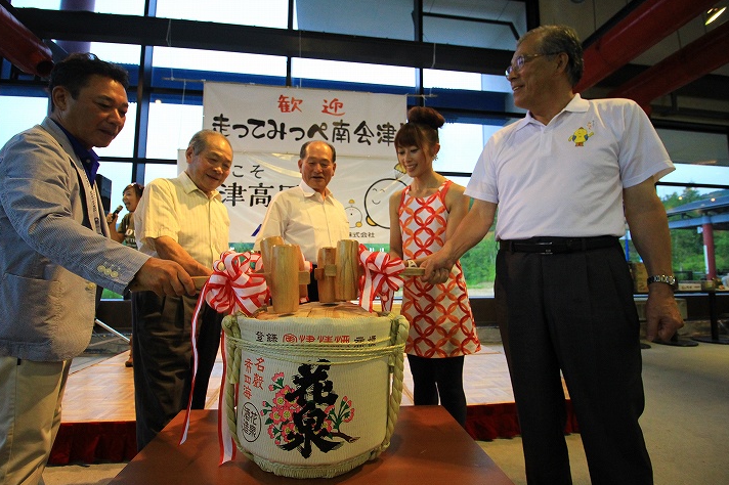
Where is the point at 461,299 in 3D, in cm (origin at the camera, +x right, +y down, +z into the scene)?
(41, 24, 160)

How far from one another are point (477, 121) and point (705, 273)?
15.2ft

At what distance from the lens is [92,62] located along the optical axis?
3.98ft

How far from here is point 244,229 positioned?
3.89m

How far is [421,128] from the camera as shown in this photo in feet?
5.49

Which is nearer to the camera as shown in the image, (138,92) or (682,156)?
(138,92)

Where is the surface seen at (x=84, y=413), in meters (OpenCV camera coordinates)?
(-1.52, 0.93, 2.04)

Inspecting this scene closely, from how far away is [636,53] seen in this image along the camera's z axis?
13.3 feet

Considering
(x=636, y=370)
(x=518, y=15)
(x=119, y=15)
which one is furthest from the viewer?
(x=518, y=15)

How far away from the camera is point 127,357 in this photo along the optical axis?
134 inches

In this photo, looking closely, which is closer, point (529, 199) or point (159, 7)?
point (529, 199)

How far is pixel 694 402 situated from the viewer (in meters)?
2.81

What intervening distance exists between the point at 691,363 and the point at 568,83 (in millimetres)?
4158

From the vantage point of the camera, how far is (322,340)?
698mm

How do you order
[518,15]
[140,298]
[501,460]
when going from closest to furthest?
1. [140,298]
2. [501,460]
3. [518,15]

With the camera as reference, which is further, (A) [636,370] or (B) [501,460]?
(B) [501,460]

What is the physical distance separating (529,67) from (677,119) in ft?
21.7

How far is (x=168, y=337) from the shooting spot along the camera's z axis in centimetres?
148

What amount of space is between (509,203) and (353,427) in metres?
0.89

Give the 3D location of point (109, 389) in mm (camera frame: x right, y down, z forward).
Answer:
(-1688, 971, 2484)

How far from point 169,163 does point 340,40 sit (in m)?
2.59

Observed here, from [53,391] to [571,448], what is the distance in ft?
7.92

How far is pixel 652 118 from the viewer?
5.88 metres
